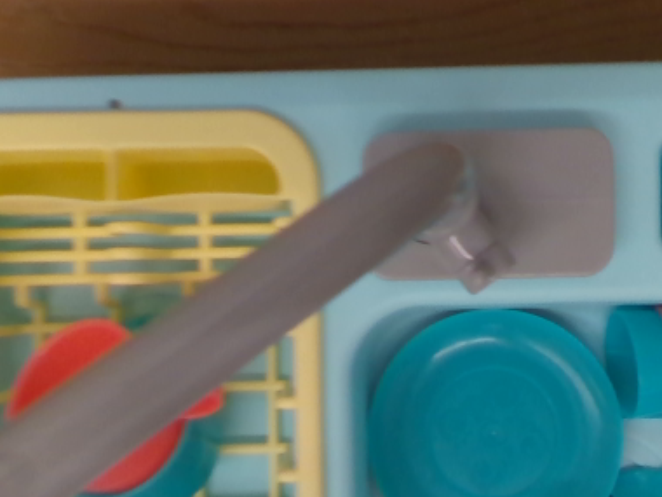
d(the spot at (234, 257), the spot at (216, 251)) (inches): 0.3
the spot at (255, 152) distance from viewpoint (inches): 14.4
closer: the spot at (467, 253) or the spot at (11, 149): spot at (467, 253)
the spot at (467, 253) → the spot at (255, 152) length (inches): 3.6
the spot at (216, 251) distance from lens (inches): 15.8
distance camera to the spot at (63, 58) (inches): 19.0
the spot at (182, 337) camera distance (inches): 7.4
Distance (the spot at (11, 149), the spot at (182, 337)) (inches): 8.3
